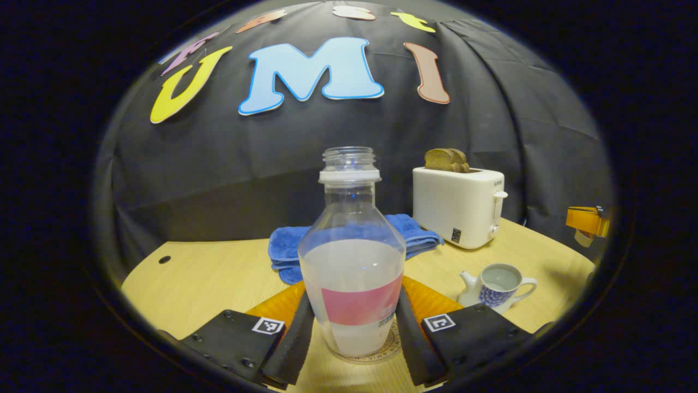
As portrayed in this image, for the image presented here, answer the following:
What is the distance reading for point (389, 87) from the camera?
0.394 metres

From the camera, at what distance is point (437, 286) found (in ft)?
0.734

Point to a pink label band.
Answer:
(359, 303)

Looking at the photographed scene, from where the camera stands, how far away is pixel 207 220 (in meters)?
0.401

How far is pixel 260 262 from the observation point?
1.074 ft

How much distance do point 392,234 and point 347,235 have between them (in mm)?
25

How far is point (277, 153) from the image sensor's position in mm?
385

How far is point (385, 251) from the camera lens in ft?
0.267

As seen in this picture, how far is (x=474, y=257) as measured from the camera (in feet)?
0.890

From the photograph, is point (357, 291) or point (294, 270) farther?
point (294, 270)

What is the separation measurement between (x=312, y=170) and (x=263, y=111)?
8.77 inches

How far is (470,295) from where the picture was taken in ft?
0.481

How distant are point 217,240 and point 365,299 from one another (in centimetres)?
55.8

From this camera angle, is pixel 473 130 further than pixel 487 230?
Yes

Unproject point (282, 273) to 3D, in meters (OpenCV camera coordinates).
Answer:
(-0.123, 0.151, 0.277)

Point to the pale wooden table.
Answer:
(207,273)

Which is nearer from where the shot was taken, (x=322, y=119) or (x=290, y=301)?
(x=290, y=301)

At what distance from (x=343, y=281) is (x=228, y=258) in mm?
412

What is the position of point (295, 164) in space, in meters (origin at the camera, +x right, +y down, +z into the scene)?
(-0.130, -0.101, 0.400)
